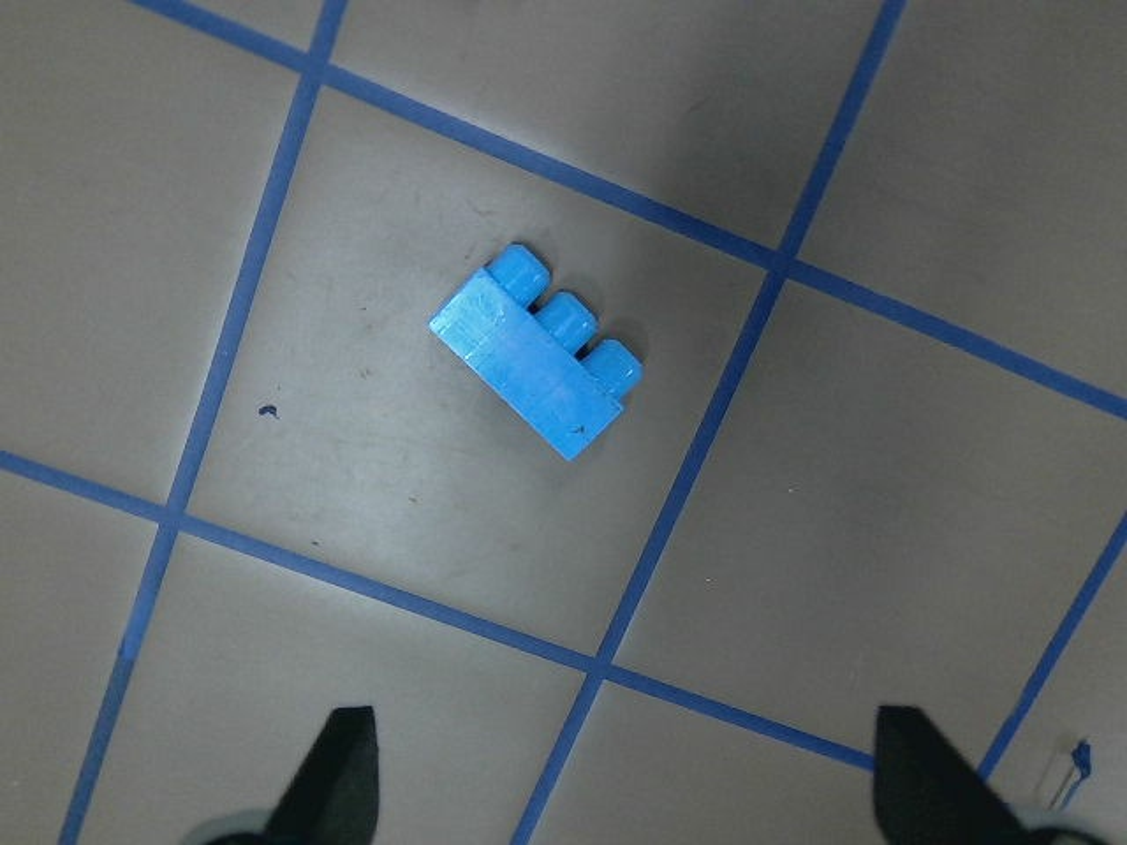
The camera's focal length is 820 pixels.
Prompt: how long the block at [522, 351] in real life
Response: 0.095 m

Prompt: What width must the gripper clear to close on the block at [522, 351]?
Response: 0.058 m

Prompt: Depth to the block at [522, 351], please.
Response: 0.384 m

